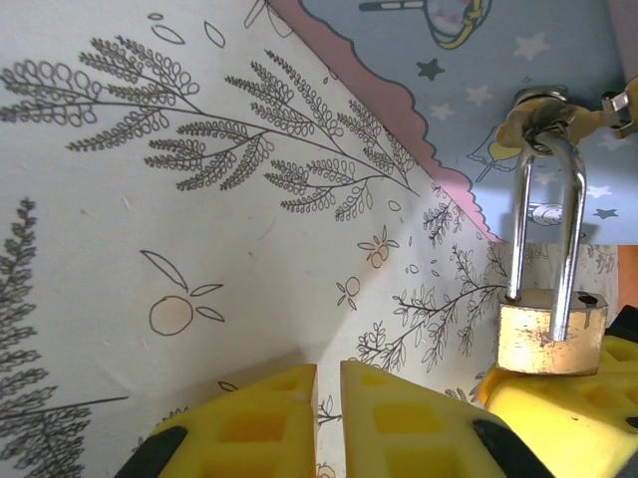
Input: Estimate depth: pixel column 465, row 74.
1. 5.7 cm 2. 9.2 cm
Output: 2.
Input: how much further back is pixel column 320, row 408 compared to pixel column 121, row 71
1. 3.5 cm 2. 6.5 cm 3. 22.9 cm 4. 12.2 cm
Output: 1.
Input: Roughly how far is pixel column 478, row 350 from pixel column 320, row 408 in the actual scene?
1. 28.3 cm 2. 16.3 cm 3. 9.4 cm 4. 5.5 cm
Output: 3.
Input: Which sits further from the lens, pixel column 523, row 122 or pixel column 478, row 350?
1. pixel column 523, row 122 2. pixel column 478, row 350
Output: 2.
